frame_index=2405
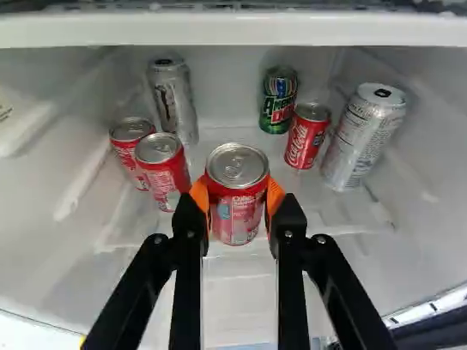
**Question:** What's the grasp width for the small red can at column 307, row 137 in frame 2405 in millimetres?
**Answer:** 57 millimetres

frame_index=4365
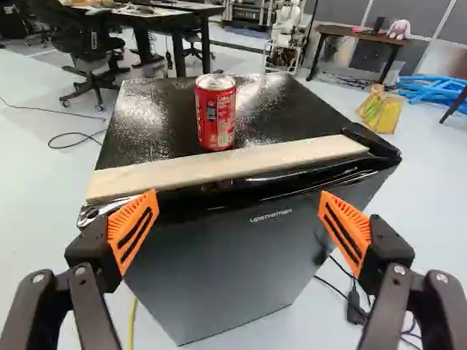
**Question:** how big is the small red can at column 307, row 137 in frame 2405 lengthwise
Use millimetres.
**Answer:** 119 millimetres

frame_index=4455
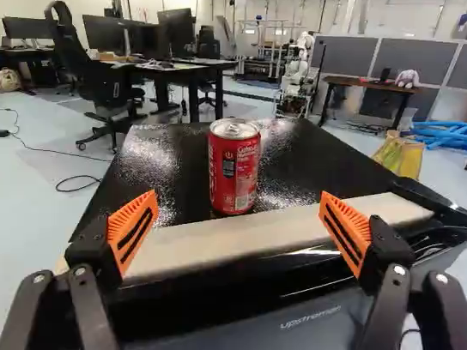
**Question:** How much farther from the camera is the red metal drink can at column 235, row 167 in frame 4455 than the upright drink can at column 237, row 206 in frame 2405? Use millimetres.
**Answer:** 36 millimetres

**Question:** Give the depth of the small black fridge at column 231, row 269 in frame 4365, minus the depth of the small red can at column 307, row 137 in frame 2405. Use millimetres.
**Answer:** 76 millimetres

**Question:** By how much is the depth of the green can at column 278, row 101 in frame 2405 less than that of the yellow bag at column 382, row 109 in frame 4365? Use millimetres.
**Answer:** 1480 millimetres

